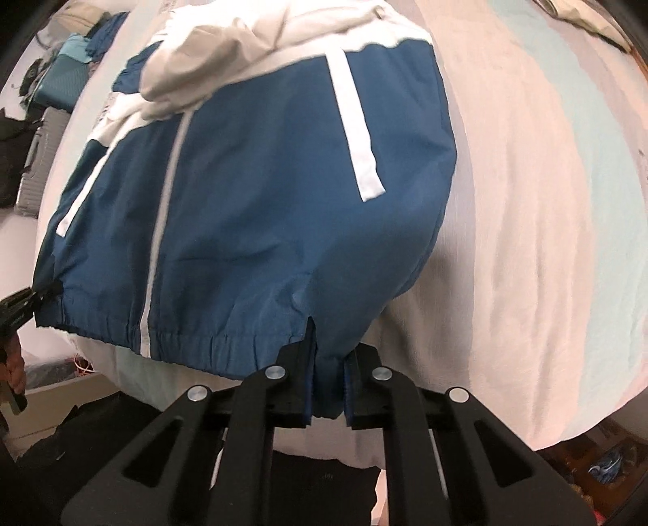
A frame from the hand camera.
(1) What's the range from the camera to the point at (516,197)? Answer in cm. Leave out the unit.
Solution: 14.6
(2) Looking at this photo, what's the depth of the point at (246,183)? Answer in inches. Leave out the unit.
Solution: 5.8
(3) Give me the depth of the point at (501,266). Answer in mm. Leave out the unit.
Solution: 147
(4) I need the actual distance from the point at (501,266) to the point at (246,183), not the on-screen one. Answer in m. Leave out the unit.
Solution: 0.183
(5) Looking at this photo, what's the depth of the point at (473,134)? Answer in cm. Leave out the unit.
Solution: 15.6
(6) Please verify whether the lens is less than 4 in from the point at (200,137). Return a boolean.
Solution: False
